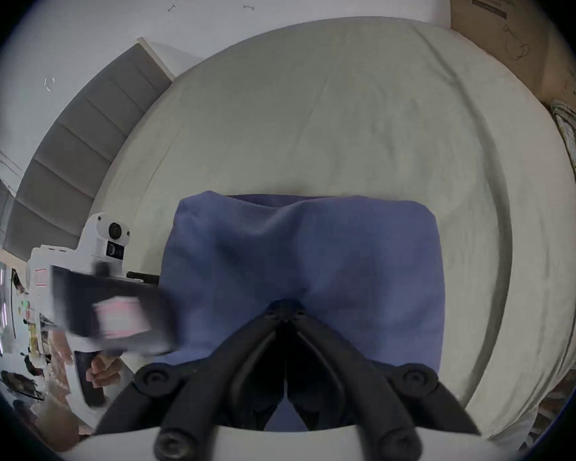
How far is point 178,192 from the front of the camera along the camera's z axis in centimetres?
21.9

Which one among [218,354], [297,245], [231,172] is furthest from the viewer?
[231,172]

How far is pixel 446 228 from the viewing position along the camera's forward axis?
0.11 m

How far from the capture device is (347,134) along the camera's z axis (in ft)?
0.55

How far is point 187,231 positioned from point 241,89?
294 mm

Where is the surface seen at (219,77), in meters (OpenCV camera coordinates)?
(-0.180, -0.406, 0.365)

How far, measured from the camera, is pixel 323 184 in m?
0.15

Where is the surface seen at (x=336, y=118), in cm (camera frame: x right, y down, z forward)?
(5.4, -12.3, 17.8)

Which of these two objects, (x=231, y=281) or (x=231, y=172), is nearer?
(x=231, y=281)

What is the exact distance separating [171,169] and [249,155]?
150 millimetres

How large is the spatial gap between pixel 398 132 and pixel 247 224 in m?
0.17

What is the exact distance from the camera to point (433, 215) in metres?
0.11

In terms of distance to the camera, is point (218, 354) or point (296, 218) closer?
point (218, 354)

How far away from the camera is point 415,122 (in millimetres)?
147

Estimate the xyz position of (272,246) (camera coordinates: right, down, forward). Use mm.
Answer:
(-11, 11, 127)

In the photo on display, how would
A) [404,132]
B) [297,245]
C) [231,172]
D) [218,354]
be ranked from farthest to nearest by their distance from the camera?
[231,172]
[404,132]
[297,245]
[218,354]

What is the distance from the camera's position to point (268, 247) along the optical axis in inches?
5.04

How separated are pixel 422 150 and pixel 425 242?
0.308ft

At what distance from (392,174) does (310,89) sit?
177 mm

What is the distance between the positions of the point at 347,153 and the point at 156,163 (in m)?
0.33

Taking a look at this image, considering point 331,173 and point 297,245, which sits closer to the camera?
point 297,245

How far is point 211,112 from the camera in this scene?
27.8 cm

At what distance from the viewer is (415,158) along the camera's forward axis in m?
0.14
